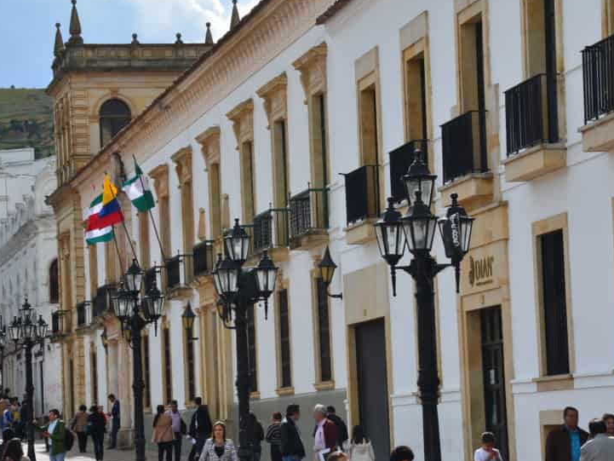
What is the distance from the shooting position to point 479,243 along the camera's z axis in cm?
2472

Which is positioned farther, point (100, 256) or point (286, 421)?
point (100, 256)

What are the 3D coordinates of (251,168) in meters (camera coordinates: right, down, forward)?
(-1.10, -1.23, 37.40)

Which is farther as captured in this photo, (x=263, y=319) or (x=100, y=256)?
(x=100, y=256)

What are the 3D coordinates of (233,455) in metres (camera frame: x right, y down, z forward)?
(-0.93, 2.86, 24.00)

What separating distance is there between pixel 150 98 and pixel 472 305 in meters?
33.8

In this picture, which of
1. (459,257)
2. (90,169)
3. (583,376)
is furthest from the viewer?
(90,169)

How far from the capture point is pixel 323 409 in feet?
86.9

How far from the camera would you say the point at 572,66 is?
21519 millimetres

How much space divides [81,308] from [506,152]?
1390 inches

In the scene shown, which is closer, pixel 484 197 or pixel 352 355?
pixel 484 197

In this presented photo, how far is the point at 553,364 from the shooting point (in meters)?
22.7

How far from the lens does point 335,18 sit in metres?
31.1

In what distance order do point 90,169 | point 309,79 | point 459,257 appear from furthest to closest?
point 90,169
point 309,79
point 459,257

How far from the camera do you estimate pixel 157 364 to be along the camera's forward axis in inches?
1868

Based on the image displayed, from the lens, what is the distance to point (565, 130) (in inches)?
858

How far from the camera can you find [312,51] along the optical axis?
32077 millimetres

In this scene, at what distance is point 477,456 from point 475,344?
674 centimetres

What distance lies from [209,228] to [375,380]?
11046 millimetres

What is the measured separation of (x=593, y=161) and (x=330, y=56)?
11.0 metres

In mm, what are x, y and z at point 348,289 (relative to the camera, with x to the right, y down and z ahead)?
(677, 953, 30665)

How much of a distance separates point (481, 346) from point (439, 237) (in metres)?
1.78

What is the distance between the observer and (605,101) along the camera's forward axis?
65.9 ft
